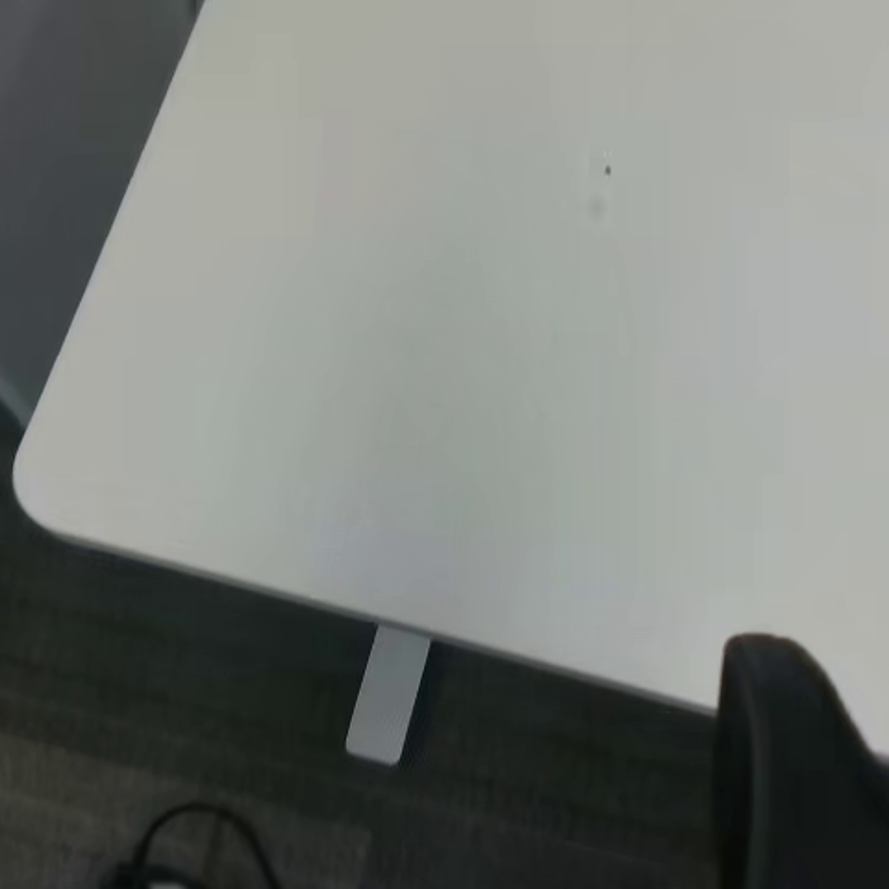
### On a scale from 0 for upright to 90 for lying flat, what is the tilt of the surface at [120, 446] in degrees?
90

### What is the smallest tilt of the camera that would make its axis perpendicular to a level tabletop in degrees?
20

